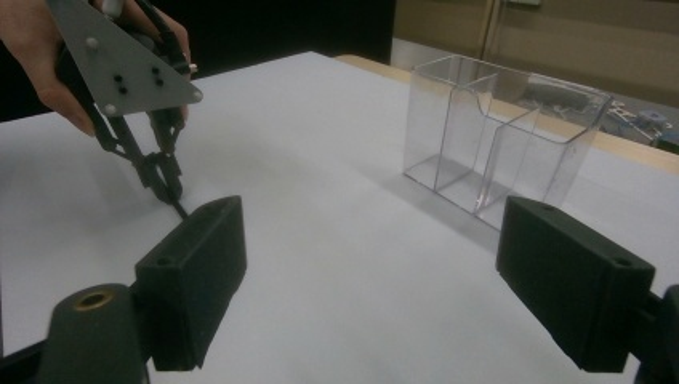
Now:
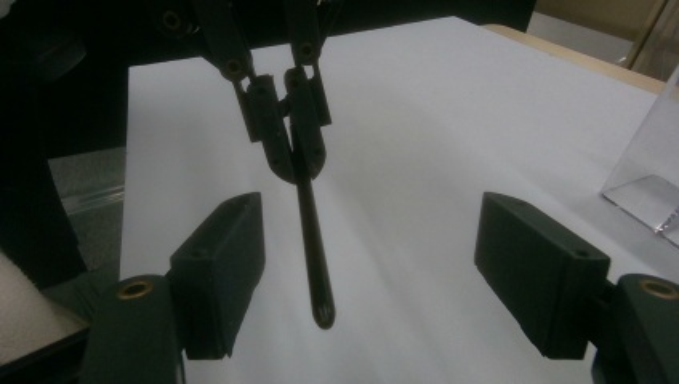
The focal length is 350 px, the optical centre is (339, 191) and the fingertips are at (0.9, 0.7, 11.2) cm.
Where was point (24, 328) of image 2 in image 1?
out of view
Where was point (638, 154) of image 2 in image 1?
[418, 138]
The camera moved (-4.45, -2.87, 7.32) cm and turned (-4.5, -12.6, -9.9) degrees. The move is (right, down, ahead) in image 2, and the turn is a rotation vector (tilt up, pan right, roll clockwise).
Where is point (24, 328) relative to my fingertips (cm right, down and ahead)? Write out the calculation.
In image 1: out of view, so can't triangulate
Depth by eye ≈ 15.9 cm
Right of the camera = (x - centre x) × depth / focal length = (24 - 339) × 15.9 / 350 = -14.3 cm
Down from the camera = (y - centre y) × depth / focal length = (328 - 191) × 15.9 / 350 = 6.2 cm
From the fingertips = (right, down, depth) - fingertips = (-14.3, 6.2, 15.9) - (0.9, 0.7, 11.2) = (-15.2, 5.5, 4.7) cm
Is that point where the fingertips would close? no
